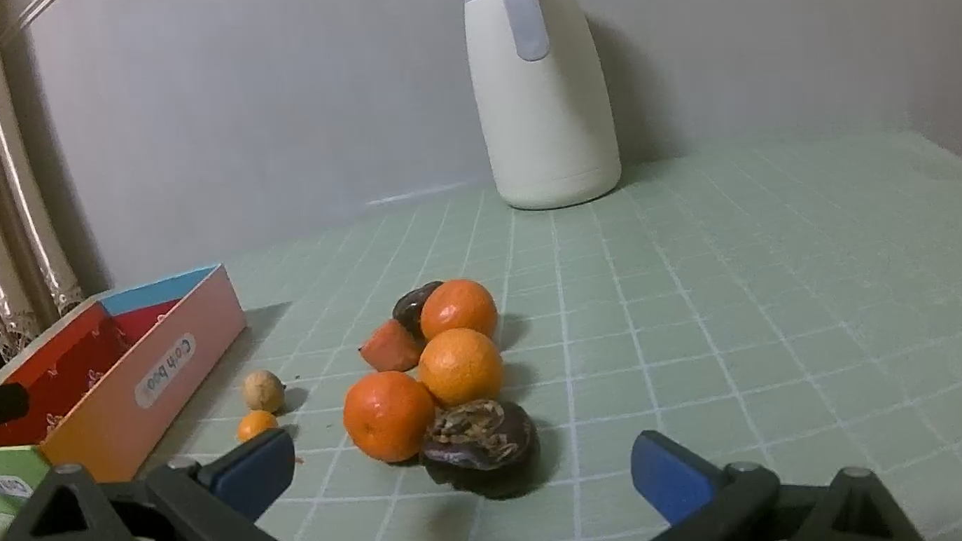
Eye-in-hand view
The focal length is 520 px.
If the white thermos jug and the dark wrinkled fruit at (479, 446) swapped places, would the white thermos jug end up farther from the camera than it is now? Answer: no
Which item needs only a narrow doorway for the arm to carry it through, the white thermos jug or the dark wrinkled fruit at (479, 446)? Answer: the dark wrinkled fruit
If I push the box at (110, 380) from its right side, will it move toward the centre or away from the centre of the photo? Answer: away from the centre
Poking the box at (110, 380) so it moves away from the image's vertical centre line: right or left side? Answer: right
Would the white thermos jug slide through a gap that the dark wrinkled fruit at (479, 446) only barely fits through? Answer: no
